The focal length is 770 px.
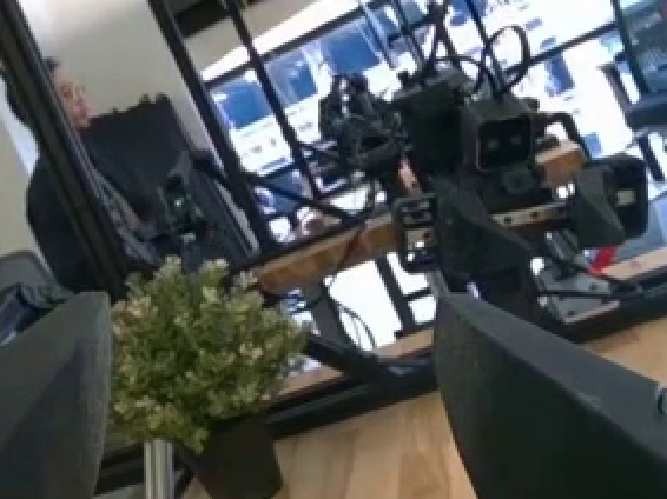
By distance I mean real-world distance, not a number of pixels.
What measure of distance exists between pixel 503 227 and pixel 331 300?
130.8cm

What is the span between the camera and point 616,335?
0.741 m

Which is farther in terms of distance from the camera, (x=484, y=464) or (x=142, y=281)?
(x=142, y=281)

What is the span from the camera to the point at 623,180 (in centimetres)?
59.6

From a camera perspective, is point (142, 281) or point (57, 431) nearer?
point (57, 431)

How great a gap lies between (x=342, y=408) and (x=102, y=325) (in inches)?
28.54

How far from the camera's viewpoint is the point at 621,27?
3.804m

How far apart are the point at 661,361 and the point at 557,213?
0.162 m

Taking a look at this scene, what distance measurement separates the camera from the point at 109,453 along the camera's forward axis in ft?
2.901

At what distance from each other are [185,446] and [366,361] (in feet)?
0.755

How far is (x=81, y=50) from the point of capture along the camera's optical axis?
401.2 centimetres

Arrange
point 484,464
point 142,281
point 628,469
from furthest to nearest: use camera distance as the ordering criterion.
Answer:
point 142,281
point 484,464
point 628,469

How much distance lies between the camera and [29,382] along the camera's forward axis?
0.240 ft

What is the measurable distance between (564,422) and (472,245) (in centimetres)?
50.1

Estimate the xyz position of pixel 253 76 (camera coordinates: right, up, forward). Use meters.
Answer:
(-0.415, 0.883, 3.843)

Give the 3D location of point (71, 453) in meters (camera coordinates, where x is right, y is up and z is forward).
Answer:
(-0.028, -0.022, 0.081)

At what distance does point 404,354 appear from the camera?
86.5 cm

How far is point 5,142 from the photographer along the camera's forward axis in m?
3.735

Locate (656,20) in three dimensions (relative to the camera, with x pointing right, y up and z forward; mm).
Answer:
(1492, 1085, 3771)

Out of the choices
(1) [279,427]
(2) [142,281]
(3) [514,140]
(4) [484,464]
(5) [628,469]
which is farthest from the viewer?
(1) [279,427]

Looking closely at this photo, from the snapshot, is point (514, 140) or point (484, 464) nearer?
point (484, 464)

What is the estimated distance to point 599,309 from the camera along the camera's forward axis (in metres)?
0.753

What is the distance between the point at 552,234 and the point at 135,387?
34.5 cm
